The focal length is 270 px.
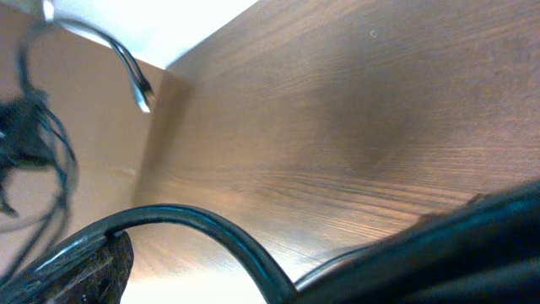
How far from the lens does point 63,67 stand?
870 millimetres

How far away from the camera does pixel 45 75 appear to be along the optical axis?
84.0 centimetres

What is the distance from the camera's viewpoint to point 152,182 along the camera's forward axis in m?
0.876

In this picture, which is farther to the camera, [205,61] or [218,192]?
[205,61]

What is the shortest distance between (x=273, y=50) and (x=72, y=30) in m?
0.773

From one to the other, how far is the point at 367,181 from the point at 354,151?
0.041 metres

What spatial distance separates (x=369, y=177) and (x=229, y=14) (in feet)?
1.856

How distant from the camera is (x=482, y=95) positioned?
244 millimetres

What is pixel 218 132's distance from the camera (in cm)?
61.1

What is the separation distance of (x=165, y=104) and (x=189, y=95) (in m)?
0.201

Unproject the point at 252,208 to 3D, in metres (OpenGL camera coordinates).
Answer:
(-0.025, -0.096, -0.457)

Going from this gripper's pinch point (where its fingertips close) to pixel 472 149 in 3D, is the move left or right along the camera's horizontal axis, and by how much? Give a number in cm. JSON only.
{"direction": "right", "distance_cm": 18.1}

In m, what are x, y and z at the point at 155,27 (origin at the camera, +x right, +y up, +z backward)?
(-0.327, 0.359, -0.794)

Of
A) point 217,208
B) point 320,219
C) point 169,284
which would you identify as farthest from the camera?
point 169,284

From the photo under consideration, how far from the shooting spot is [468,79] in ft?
0.837

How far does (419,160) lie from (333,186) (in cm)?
10.5

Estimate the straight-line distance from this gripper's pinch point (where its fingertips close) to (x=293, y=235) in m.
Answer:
0.295

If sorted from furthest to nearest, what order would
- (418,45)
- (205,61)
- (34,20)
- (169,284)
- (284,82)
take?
(34,20)
(205,61)
(169,284)
(284,82)
(418,45)

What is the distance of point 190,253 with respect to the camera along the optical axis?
22.94 inches

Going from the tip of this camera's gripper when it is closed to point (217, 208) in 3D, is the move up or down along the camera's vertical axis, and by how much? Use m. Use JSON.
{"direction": "down", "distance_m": 0.078}

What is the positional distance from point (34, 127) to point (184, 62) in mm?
627

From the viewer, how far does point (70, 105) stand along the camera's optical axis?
879mm

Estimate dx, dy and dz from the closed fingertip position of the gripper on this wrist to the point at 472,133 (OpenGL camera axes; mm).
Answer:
(183, 51, -148)

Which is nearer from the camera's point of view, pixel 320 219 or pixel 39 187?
pixel 320 219

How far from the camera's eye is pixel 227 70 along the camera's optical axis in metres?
0.649

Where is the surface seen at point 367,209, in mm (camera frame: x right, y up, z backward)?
(110, -65, -303)

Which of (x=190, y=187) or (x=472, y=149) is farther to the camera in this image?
(x=190, y=187)
